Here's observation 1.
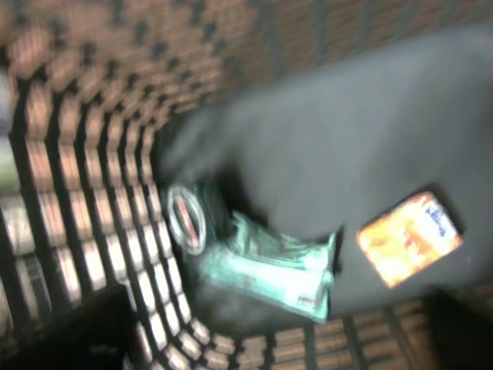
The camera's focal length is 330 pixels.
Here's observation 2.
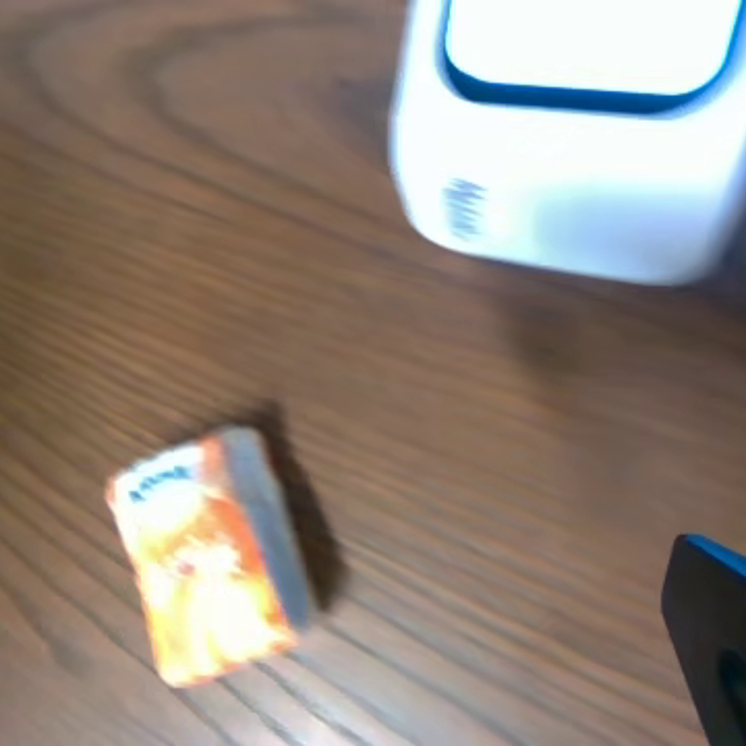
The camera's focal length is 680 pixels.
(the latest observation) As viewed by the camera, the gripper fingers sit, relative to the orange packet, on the right.
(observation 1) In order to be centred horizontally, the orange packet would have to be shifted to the left.
